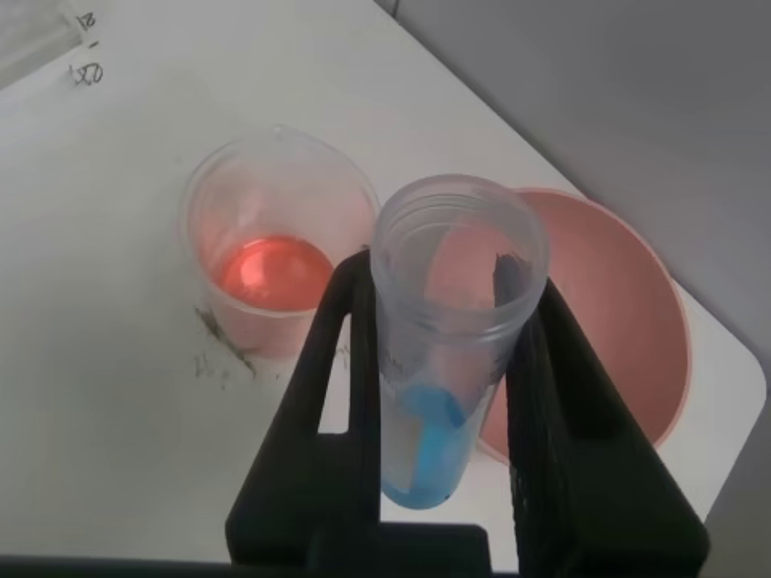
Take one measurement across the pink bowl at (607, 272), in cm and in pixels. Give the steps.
Actual span ≈ 12.5 cm
Edges: (560, 192), (683, 401)
Apparent span = √((683 - 560)² + (401 - 192)²) = 243 px
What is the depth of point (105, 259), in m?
0.286
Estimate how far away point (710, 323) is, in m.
0.377
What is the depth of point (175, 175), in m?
0.310
